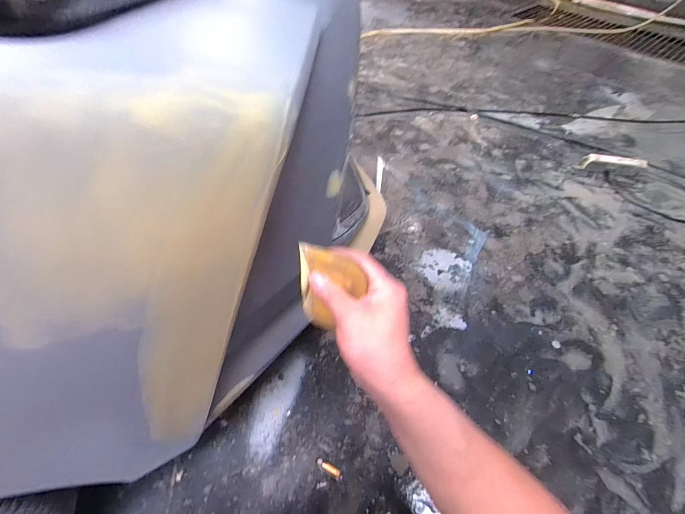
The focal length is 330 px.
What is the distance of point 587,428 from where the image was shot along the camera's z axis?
0.646 metres

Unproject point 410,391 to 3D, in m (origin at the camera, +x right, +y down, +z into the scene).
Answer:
(0.055, 0.109, 0.268)

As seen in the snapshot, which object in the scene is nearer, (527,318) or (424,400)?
(424,400)

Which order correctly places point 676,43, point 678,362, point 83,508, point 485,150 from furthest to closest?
point 676,43, point 485,150, point 678,362, point 83,508

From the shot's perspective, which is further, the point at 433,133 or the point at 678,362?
the point at 433,133

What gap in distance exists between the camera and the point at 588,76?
144.8 cm

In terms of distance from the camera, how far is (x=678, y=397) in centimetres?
66.4

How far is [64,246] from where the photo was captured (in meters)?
0.176

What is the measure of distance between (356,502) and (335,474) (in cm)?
5.5

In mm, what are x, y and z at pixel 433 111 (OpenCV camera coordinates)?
(366, -580, 1320)

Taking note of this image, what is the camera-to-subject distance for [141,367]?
266mm

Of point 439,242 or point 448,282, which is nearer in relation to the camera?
point 448,282

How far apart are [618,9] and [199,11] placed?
245.8 cm

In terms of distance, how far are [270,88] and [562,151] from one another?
3.963 ft

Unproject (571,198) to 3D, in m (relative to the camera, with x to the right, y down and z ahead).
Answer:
(0.698, -0.178, 1.004)

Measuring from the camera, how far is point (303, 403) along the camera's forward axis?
674 mm

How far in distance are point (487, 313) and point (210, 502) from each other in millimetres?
680

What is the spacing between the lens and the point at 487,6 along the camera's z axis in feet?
6.732

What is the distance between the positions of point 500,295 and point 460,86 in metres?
1.047

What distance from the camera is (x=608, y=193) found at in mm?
983

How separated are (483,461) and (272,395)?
1.634 feet

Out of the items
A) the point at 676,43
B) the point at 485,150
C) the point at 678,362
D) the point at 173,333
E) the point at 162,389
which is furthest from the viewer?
the point at 676,43

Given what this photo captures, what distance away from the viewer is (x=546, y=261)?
33.91 inches
